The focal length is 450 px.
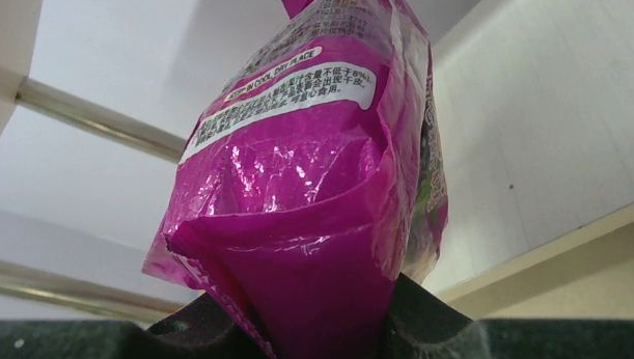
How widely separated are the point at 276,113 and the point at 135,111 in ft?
1.750

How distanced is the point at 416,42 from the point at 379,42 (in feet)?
0.116

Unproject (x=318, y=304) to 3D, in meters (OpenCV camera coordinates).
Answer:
(0.000, 0.021, 0.076)

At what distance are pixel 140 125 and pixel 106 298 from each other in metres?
0.168

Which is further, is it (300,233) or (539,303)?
(539,303)

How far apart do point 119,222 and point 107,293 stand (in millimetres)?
524

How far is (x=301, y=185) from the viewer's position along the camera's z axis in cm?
7.4

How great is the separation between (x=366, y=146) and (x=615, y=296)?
239mm

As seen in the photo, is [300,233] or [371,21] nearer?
[300,233]

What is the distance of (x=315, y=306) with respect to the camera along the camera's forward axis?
0.077m

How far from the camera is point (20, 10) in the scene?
11.92 inches

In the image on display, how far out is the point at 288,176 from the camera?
7.5 cm

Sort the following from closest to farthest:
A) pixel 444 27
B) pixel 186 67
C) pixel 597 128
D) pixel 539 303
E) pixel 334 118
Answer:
pixel 334 118, pixel 597 128, pixel 539 303, pixel 444 27, pixel 186 67

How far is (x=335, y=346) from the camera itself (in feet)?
0.266

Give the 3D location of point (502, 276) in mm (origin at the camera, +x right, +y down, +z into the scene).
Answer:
(103, 54, 247)

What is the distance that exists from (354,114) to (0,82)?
0.333 metres

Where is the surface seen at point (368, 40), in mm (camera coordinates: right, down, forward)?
(11, -30, 99)

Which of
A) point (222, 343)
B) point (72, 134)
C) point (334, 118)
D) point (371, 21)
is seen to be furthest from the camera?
point (72, 134)

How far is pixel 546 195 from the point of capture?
9.00 inches

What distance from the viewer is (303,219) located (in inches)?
2.81

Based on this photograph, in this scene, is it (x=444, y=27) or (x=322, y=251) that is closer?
(x=322, y=251)

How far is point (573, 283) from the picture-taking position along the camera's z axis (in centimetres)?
26.5

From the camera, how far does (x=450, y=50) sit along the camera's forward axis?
1.121 ft
